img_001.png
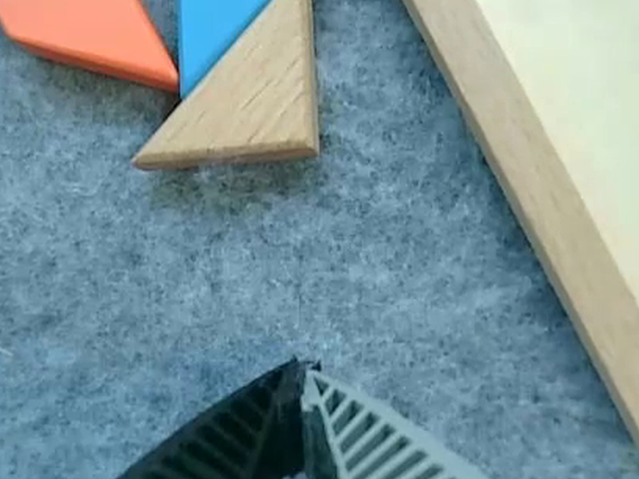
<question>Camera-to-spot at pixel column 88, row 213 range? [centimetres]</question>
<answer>approximately 14.1 cm</answer>
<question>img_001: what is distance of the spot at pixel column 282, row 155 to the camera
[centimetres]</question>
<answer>approximately 13.2 cm</answer>
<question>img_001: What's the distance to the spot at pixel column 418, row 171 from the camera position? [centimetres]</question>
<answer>approximately 13.3 cm</answer>
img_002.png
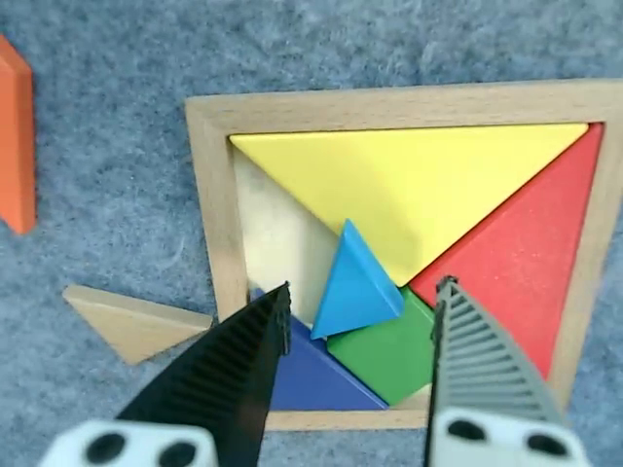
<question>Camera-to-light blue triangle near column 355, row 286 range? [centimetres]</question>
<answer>approximately 13.2 cm</answer>
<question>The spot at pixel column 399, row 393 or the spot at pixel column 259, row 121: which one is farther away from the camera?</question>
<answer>the spot at pixel column 399, row 393</answer>
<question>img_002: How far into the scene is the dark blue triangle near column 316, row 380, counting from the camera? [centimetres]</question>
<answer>approximately 15.3 cm</answer>
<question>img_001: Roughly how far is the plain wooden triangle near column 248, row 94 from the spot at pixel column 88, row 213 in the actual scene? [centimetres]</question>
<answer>approximately 4.0 cm</answer>
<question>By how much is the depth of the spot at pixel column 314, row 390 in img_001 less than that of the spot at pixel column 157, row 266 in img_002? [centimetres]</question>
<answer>3.2 cm</answer>
